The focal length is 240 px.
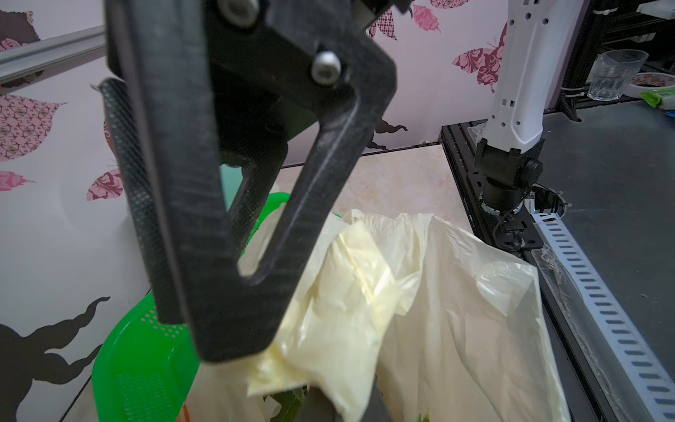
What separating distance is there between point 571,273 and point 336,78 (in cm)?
47.9

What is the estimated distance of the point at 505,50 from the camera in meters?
0.29

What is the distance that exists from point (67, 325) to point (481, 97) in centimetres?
104.1

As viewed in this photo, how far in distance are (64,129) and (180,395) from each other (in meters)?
0.51

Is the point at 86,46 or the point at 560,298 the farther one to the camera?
the point at 86,46

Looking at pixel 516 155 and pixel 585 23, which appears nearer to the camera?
pixel 516 155

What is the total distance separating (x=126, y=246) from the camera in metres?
0.54

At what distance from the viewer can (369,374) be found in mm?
61

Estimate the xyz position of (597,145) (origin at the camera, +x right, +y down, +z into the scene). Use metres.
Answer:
(0.564, -0.115, 0.516)

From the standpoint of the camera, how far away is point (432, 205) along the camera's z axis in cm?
51.8

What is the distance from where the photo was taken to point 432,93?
659mm

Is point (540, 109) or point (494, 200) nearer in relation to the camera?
point (540, 109)

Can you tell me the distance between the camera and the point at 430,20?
551 mm

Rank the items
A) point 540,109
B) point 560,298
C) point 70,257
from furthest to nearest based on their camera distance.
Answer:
point 70,257, point 560,298, point 540,109

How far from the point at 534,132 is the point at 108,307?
83.2 centimetres

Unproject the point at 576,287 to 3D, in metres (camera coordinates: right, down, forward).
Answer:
(0.342, 0.117, 0.341)

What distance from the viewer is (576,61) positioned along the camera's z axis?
55.3cm

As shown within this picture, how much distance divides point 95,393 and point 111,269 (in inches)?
11.40

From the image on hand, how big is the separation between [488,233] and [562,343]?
0.566ft

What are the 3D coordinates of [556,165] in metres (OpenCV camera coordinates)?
(0.464, -0.073, 0.505)

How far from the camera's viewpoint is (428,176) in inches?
23.02

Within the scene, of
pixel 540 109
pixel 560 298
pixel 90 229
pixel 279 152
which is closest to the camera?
pixel 279 152

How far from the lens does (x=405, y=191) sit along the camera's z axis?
0.57m
